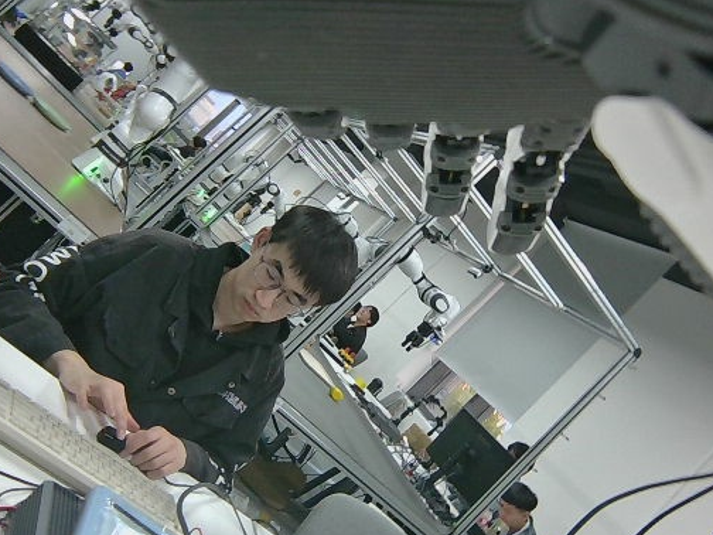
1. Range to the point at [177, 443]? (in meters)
1.093 m
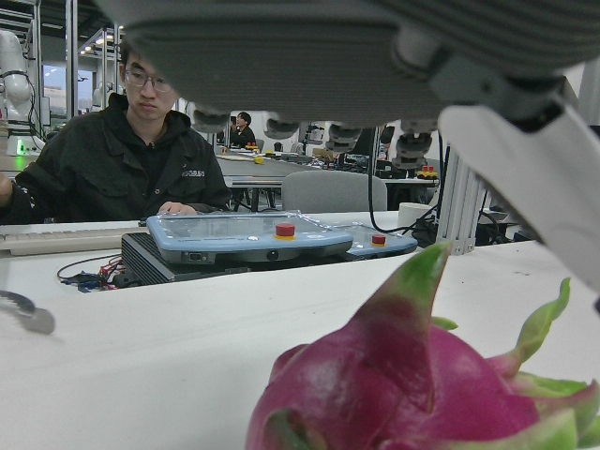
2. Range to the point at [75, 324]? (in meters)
0.363 m
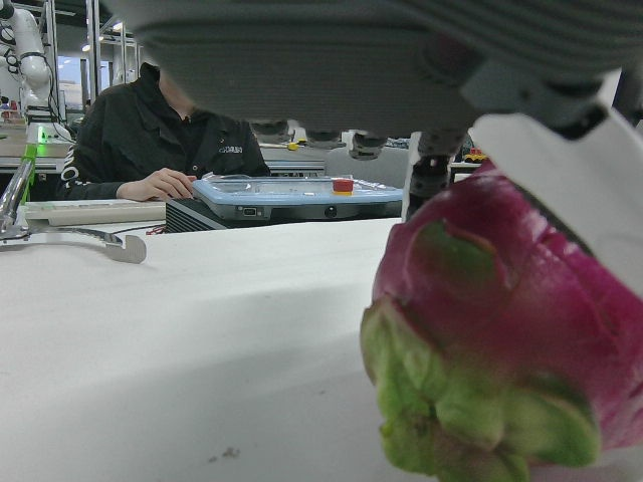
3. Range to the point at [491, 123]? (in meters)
0.086 m
